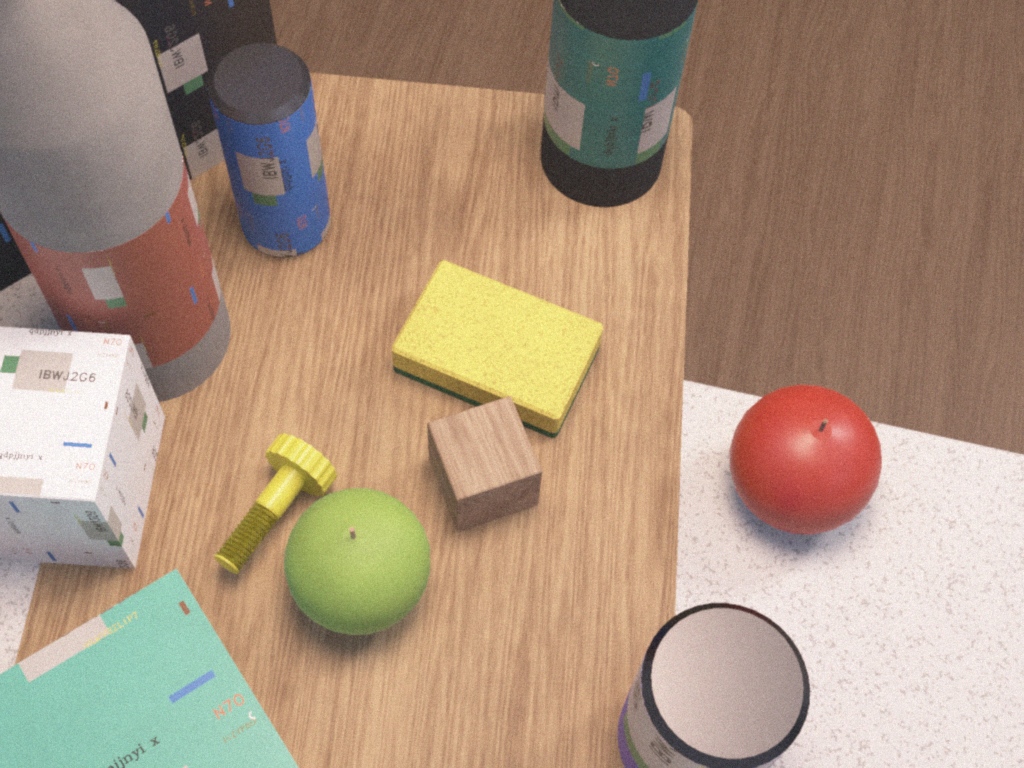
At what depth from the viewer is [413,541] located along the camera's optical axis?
683 mm

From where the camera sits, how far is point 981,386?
1.581m

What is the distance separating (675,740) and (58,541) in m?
0.325

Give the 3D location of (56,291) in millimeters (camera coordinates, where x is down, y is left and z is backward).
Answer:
(-45, 222, -677)

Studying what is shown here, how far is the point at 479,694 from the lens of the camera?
0.706 m

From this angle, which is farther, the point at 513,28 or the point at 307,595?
the point at 513,28

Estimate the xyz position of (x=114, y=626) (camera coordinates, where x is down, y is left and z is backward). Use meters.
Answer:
(0.121, 0.198, -0.691)

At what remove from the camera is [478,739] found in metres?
0.695

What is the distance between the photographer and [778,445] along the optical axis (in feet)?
2.300

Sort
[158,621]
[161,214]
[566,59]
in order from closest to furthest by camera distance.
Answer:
[161,214] → [158,621] → [566,59]

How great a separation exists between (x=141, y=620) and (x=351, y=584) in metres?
0.114

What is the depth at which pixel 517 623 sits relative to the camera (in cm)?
72.3

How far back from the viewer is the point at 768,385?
1.572 metres

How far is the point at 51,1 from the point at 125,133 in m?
0.064

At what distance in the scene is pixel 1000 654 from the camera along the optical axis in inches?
28.54

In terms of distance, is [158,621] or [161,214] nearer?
[161,214]

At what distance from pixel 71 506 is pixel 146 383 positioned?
0.306 feet
